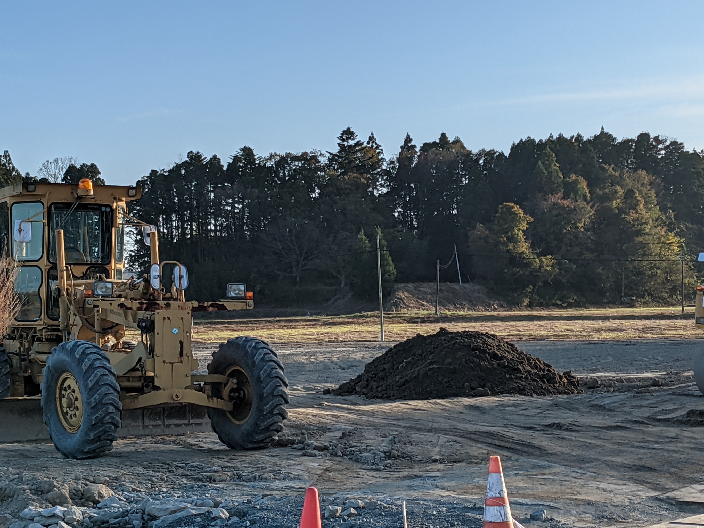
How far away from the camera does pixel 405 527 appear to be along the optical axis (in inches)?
281

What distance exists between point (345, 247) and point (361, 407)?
5367cm

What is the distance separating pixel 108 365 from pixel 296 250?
59.8 metres

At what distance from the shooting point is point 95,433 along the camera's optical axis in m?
10.4

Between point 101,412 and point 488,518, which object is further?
point 101,412

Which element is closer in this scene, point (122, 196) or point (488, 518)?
point (488, 518)

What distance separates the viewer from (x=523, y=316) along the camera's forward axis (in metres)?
54.4

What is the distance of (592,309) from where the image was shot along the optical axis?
63852 mm

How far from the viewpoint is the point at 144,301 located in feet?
37.3

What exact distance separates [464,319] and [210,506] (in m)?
46.0

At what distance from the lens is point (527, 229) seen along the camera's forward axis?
7292cm

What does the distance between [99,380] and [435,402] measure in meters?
7.95

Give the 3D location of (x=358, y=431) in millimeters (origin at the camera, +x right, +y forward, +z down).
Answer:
(79, 13212, 2172)

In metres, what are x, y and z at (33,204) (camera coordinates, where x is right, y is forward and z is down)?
(-3.80, 12.36, -0.71)

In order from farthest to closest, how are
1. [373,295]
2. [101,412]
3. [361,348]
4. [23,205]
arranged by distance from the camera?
[373,295], [361,348], [23,205], [101,412]

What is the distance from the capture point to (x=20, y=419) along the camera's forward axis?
11915 mm

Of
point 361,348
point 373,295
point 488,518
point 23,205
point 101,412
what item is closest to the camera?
point 488,518

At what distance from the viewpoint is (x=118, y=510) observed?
831 centimetres

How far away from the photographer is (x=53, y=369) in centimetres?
1101

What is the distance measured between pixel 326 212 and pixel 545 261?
1595cm

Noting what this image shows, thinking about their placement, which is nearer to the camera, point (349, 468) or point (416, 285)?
point (349, 468)

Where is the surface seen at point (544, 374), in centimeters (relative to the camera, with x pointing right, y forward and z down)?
(370, 1956, 213)

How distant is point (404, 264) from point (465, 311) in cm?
982
